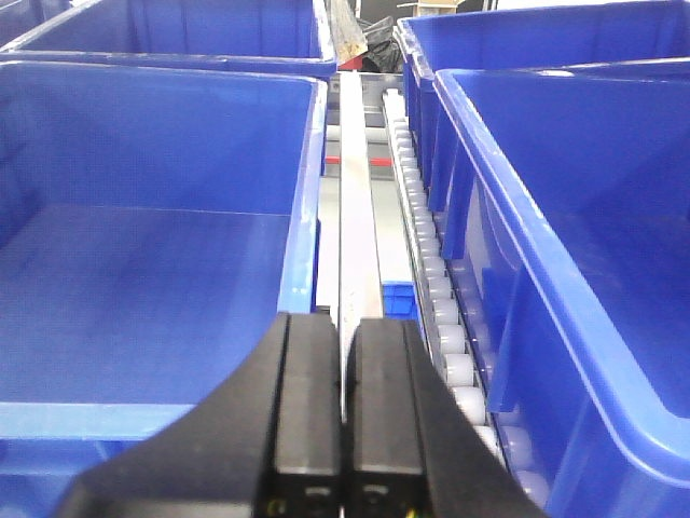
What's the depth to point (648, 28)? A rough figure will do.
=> 83 centimeters or so.
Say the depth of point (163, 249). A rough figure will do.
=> 53 centimeters from the camera.
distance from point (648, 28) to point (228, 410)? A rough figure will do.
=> Estimated: 97 centimeters.
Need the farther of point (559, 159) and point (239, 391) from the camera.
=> Probably point (559, 159).
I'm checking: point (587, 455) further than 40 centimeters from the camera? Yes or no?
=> no
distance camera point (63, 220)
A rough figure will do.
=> 56 centimeters from the camera.
